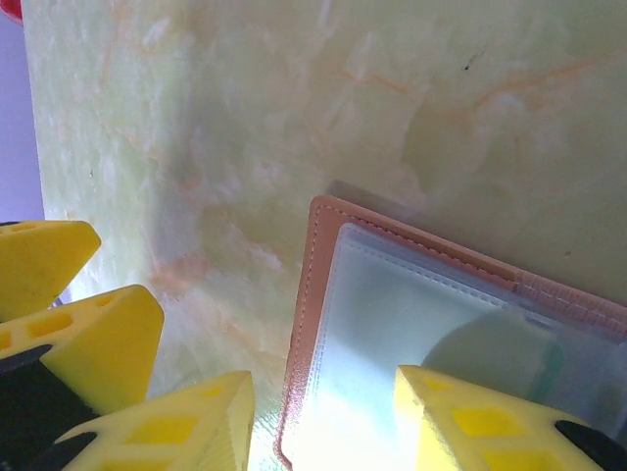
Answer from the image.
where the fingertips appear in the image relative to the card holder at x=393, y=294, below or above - below
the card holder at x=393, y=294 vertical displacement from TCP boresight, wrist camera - up by 0.018 meters
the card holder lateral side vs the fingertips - right
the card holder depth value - 0.097 meters
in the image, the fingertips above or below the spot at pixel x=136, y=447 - above
